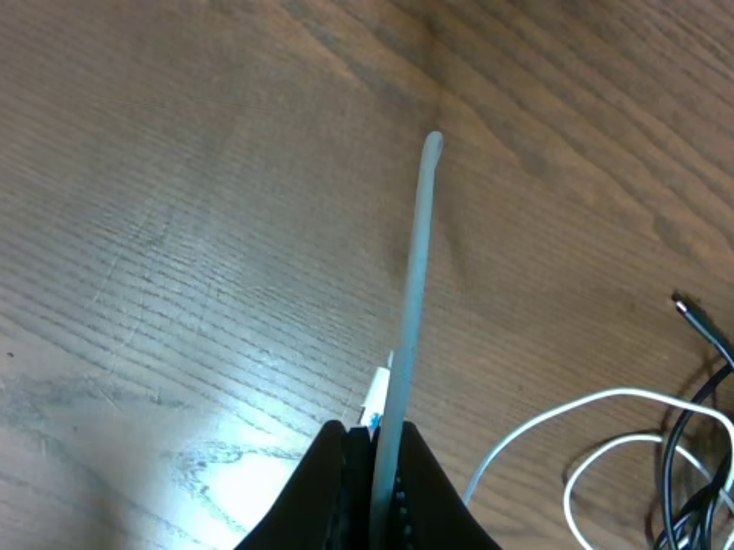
Q1. Tell me the distance from the viewpoint to the spot at pixel 19,219.
A1. 23 centimetres.

Q2. I'd like to know the distance between the spot at pixel 228,356 and the spot at pixel 438,342.
A2. 11 centimetres.

Q3. how far away is the spot at pixel 609,222 from the camera in this shot
A3. 25 centimetres.

Q4. Estimate the camera's range to the spot at pixel 262,326.
A4. 25 centimetres.

Q5. Give me the range from the camera to the spot at pixel 577,155.
A5. 24 centimetres.

Q6. 60 centimetres: is the spot at pixel 438,342 farther than that from the camera? Write 1 for yes and 0 for no.
A6. 0

